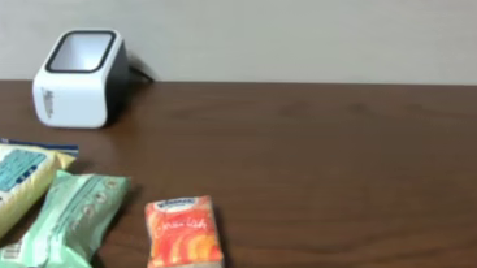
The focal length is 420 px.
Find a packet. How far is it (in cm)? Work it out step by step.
Pixel: (185, 253)
Opposite edges: (151, 246), (217, 236)
Apparent size = √((217 - 151)² + (246 - 236)²) = 67 px
Actual size ≈ 4.7 cm
Distance from the camera = focal length · actual size / apparent size = 420 · 4.7 / 67 = 29.5 cm
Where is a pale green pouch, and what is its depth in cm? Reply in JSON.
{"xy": [61, 242], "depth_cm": 29.2}
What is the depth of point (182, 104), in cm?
55.6
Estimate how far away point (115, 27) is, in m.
0.589
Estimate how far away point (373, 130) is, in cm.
48.9
